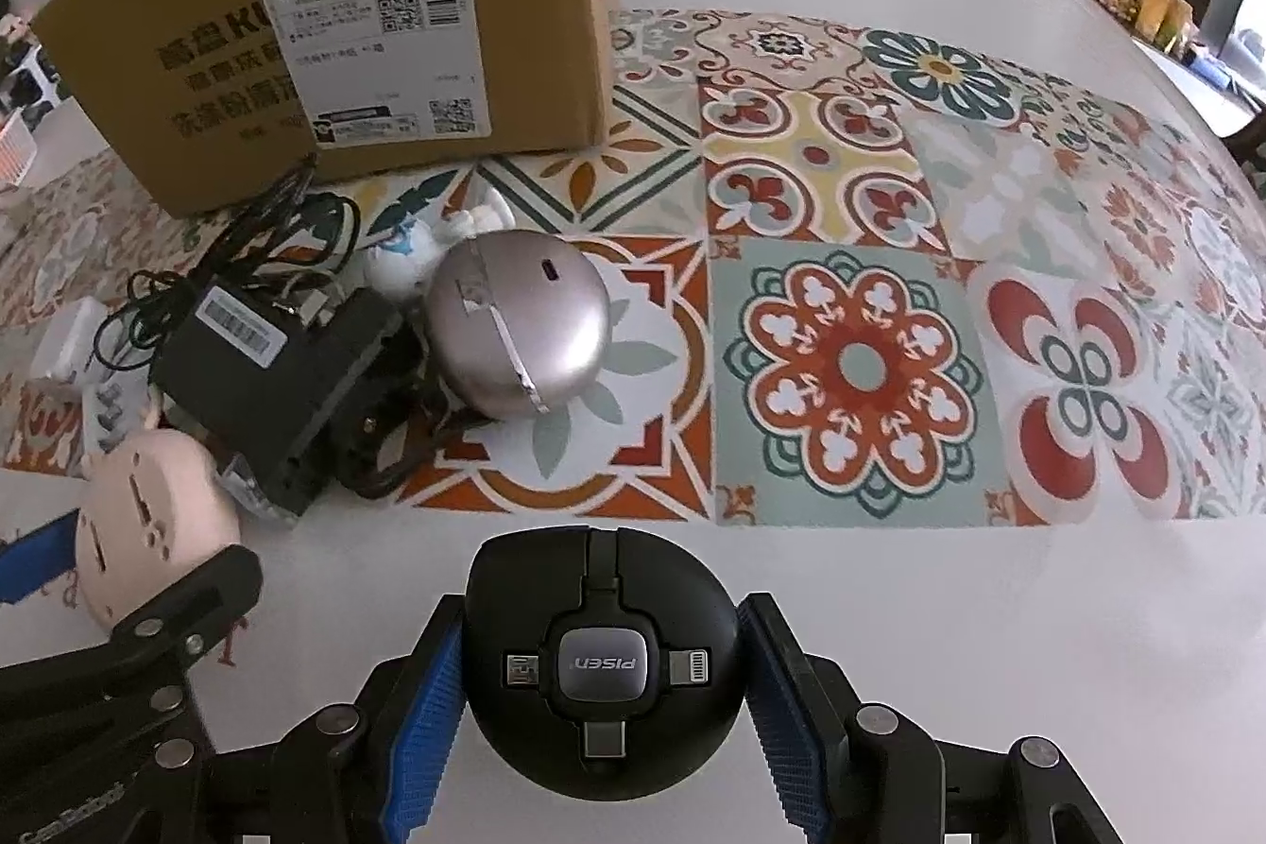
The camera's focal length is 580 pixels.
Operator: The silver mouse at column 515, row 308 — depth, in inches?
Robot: 5.7 in.
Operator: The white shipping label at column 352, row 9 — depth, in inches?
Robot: 5.2 in.
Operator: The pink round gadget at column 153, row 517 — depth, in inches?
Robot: 5.0 in.
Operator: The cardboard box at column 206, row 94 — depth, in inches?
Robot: 6.0 in.
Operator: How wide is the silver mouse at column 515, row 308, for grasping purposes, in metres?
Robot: 0.049 m.
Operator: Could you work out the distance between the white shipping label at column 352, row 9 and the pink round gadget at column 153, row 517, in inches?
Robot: 6.5 in.
